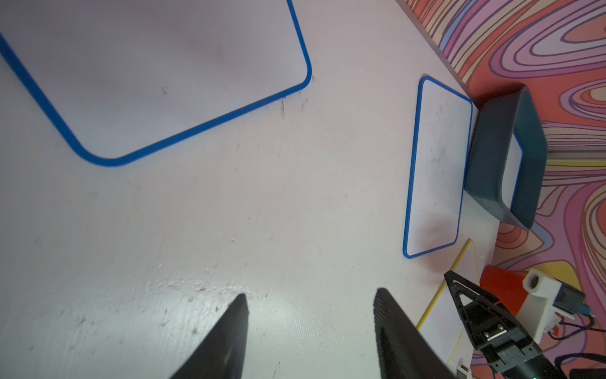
- For alignment with the whiteboard near x=442, y=123, how should the TCP move sideways and vertically in the tool frame in metres?
- 0.27 m right, then 0.01 m up
- Quick check: fingertips to the whiteboard near x=442, y=123, along the approach axis, how far in metres?
- ~0.35 m
